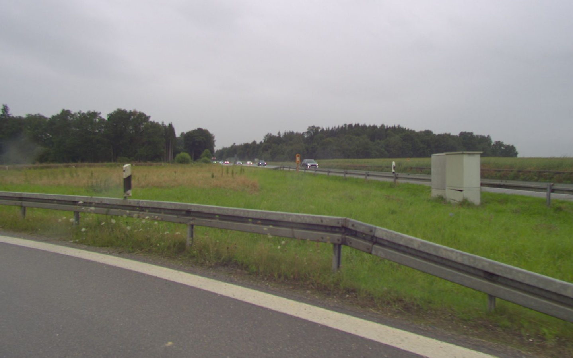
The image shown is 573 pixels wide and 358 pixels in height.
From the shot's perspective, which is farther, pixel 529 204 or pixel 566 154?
pixel 566 154

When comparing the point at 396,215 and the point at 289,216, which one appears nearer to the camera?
the point at 289,216

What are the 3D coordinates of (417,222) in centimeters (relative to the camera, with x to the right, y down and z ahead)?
(284, 91, 859)

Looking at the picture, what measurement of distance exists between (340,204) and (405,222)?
11.9ft

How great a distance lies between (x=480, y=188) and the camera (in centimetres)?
1244

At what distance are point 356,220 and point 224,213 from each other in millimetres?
2996

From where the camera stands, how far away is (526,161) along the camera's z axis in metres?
30.4

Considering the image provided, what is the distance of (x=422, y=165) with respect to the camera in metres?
43.4

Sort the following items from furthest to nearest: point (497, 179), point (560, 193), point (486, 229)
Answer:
point (497, 179) → point (560, 193) → point (486, 229)

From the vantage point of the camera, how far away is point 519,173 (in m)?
29.2

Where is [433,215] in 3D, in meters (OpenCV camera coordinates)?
(3.70, 0.90, 9.97)

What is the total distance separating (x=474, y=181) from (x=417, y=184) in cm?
811

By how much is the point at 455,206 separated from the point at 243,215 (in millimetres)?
5633

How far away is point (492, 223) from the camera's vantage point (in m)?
8.57

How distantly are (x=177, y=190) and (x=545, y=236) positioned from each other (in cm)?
1230

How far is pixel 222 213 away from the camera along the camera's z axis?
383 inches

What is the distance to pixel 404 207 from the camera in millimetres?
10931

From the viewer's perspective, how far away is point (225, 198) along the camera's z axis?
12.6 m

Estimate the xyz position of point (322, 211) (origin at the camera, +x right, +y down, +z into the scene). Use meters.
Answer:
(0.86, 0.76, 9.55)

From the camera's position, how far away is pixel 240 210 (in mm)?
9616

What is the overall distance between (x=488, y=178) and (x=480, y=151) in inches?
90.3

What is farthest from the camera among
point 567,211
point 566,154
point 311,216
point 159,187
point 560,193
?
point 566,154
